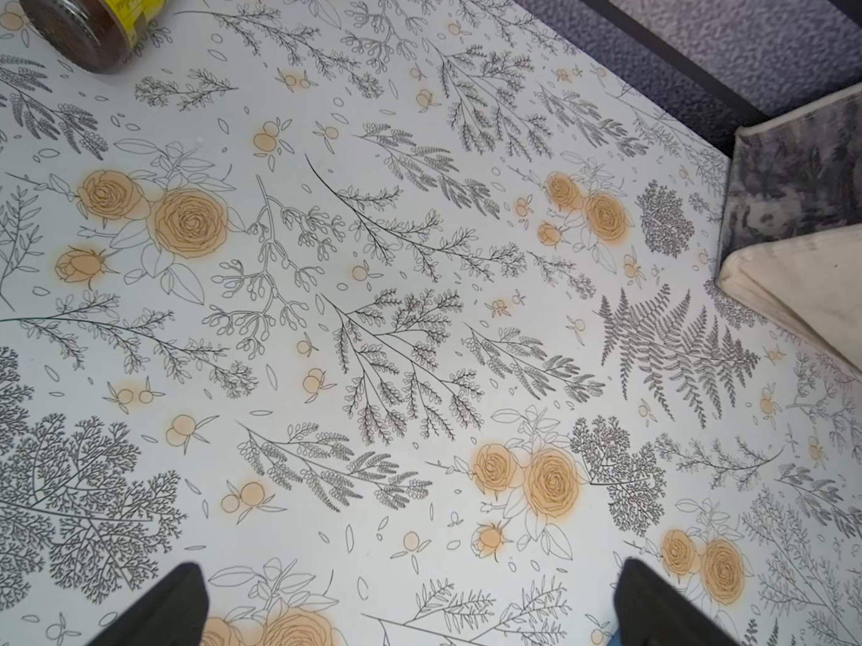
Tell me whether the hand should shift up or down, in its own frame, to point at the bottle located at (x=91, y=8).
up
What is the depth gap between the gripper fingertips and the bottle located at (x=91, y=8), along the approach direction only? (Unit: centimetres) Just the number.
18.5
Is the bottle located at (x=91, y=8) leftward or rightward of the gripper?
left
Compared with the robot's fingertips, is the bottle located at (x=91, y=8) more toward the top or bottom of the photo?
top
